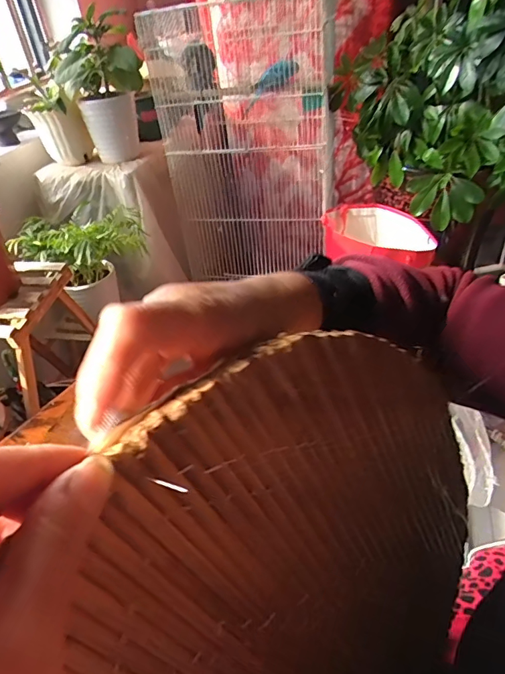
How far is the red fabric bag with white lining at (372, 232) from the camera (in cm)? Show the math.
Opposite edges: (323, 232), (437, 241)
Real size ≈ 29.8 cm
Size in the image = √((437 − 323)² + (241 − 232)²) = 114 px
Focal length ≈ 450 px
Depth = focal length × real size ÷ size in the image = 450 × 29.8 ÷ 114 = 117.6 cm
